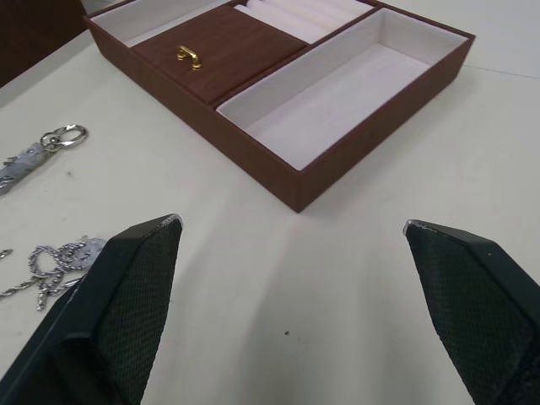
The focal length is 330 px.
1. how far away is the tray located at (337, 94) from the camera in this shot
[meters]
0.213 meters
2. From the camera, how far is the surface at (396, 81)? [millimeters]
218 millimeters
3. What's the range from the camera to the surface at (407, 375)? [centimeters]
11.3 centimeters
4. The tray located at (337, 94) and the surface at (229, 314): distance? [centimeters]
15.3 centimeters
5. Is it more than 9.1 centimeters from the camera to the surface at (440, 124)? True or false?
true
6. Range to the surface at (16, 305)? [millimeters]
138 millimeters
